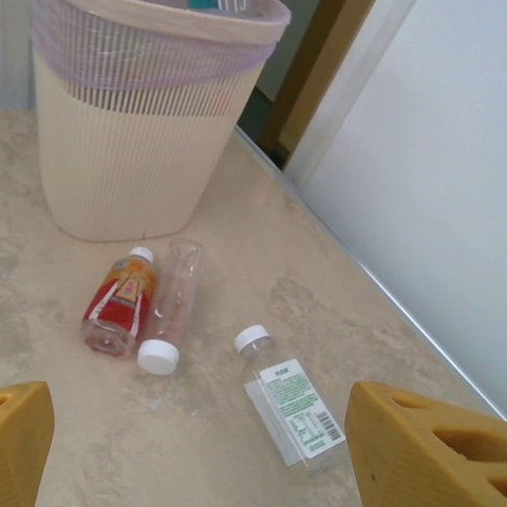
If one arm comes in from the left edge of the photo and another from the right, which arm is nearer to the bin at [144, 85], left or right? Answer: left
On which side should I place a label so it stays clear of the bin at [144, 85], left or right? Answer: right
